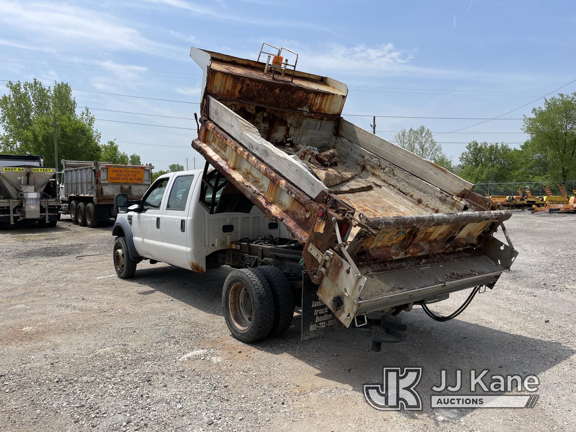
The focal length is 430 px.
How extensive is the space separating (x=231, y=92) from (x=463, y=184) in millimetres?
3067

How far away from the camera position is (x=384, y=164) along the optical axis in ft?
18.5

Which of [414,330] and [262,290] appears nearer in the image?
[262,290]

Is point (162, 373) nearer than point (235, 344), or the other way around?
point (162, 373)

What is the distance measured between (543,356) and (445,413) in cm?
183

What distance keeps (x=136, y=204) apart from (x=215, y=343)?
11.9 feet

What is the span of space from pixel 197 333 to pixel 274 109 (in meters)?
3.10

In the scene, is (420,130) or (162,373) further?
(420,130)

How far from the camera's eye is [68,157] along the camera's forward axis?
46.3 m

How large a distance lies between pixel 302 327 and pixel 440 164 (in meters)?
50.2

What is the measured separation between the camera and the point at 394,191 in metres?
5.39

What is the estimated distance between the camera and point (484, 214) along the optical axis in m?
4.38

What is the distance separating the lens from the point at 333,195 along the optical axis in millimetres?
3752

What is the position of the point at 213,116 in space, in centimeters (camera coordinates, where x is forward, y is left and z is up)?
(532, 92, 124)

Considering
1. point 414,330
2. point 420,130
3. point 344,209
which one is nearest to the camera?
point 344,209

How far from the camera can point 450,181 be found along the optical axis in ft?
16.4

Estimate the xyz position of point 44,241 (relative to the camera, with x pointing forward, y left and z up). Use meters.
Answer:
(13.94, 7.91, -0.82)

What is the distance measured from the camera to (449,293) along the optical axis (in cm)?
432

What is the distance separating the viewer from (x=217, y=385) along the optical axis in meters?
3.76

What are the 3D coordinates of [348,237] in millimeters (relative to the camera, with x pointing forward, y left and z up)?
(3725, -521, -184)

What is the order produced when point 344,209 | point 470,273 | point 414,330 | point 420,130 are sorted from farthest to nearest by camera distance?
point 420,130 > point 414,330 > point 470,273 > point 344,209

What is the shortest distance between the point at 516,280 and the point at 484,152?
75199mm

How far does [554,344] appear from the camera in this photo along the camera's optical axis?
4.79m
